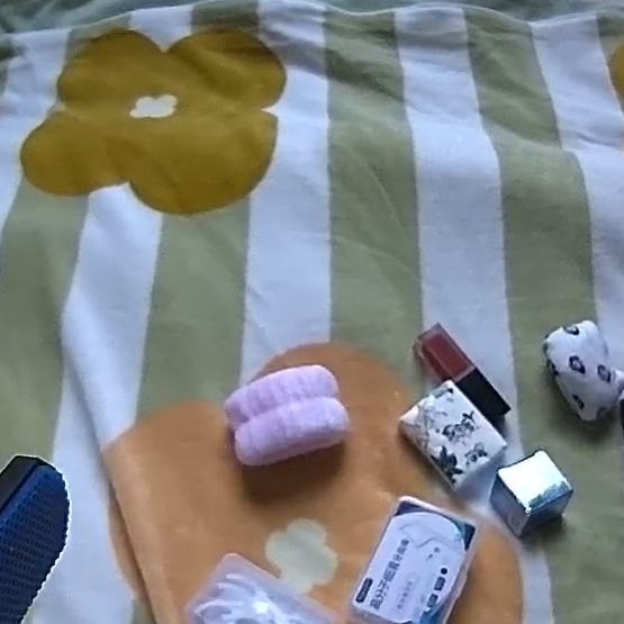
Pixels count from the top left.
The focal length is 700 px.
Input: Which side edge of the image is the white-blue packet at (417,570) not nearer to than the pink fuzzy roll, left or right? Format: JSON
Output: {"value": "left"}
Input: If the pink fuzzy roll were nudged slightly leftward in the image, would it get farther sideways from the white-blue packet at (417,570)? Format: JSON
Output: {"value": "yes"}
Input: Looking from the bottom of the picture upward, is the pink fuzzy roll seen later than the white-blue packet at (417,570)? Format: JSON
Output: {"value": "yes"}
